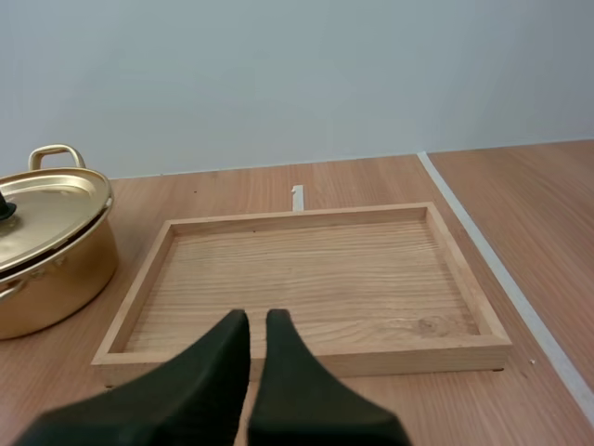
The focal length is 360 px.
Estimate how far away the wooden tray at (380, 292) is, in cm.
26.1
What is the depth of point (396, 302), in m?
0.264
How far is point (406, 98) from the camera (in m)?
0.432
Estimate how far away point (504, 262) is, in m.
0.299
